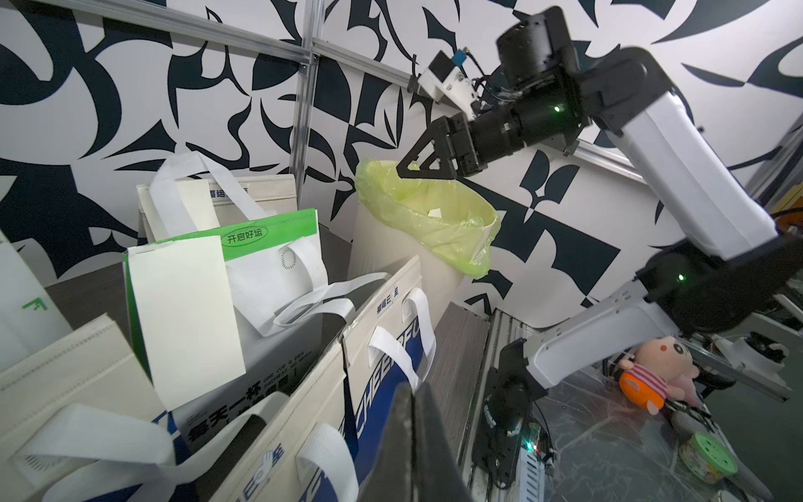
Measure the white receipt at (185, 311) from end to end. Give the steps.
Actual size ≈ 13.9 cm
Opposite edges: (171, 241), (202, 395)
Size in pixels = √((202 − 171)² + (395 − 241)²) = 157 px
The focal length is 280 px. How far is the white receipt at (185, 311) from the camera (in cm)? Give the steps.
Depth = focal length × actual size / size in pixels = 280 × 13.9 / 157 = 24.8 cm
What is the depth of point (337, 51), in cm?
72.9
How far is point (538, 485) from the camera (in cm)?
44.9
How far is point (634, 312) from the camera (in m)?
0.367
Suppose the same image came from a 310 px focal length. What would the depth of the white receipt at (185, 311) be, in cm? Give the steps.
Depth = focal length × actual size / size in pixels = 310 × 13.9 / 157 = 27.4 cm
